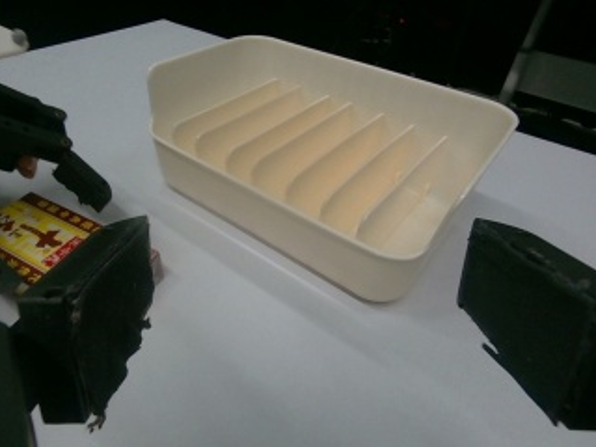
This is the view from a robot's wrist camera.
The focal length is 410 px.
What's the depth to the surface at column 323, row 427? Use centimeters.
Roughly 19.9 cm.
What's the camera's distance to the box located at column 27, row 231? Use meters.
Roughly 0.245 m.
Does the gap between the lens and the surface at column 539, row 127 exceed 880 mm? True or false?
True.
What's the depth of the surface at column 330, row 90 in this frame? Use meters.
Roughly 0.343 m.
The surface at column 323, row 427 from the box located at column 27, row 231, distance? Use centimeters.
Roughly 21.3 cm.
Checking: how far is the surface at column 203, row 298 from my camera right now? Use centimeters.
Roughly 25.0 cm.
